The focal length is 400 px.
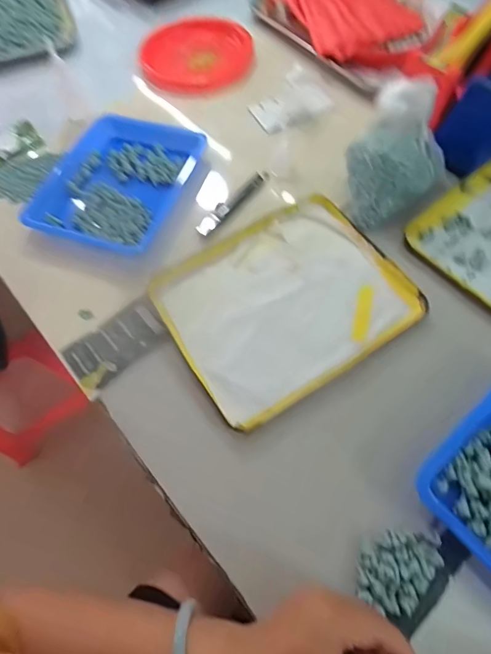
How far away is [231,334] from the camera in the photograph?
1.362 ft

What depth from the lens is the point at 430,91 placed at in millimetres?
427

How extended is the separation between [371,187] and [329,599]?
39.6cm

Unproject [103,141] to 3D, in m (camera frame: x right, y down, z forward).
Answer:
(-0.198, -0.258, 0.549)

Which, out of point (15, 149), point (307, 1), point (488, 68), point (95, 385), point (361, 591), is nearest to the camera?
point (361, 591)

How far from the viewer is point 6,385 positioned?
4.344ft

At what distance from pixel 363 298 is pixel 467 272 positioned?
0.123m

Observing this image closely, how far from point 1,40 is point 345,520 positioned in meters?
0.881

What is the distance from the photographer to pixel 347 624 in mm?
251

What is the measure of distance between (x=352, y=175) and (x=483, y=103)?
0.165 meters

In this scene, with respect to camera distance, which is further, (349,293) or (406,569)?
(349,293)

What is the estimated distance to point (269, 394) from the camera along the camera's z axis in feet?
1.244

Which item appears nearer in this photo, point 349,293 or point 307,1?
point 349,293

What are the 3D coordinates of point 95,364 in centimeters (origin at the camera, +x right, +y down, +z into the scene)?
(-15.6, 3.9, 41.2)

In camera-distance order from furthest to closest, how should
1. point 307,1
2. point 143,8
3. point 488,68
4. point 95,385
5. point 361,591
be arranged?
point 143,8 → point 307,1 → point 488,68 → point 95,385 → point 361,591

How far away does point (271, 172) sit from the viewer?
1.724ft

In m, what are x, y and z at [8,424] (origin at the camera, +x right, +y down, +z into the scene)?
(-0.805, 0.331, 1.341)

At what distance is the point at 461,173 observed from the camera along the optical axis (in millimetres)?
494

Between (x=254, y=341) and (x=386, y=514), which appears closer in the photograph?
(x=386, y=514)

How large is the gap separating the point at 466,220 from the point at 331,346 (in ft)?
0.772

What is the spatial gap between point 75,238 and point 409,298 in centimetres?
38.9

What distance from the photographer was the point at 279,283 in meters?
0.442

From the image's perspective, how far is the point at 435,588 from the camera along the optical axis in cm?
30.9
